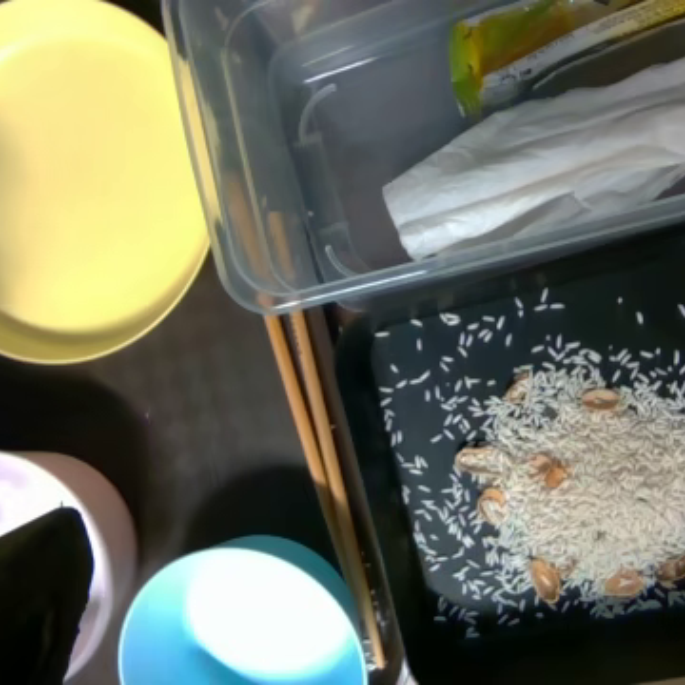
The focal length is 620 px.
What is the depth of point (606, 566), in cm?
30.0
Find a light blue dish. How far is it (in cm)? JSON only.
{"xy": [242, 617], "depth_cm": 32.9}
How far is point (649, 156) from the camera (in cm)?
26.6
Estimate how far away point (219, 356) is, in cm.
32.6
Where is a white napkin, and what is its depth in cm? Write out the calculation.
Position in the image: (575, 155)
Edge pixels: (608, 88), (643, 203)
Size in pixels = √((643 − 608)² + (203 − 88)²) = 120 px
Real size ≈ 5.2 cm
Depth = focal length × real size ÷ size in pixels = 620 × 5.2 ÷ 120 = 26.9 cm
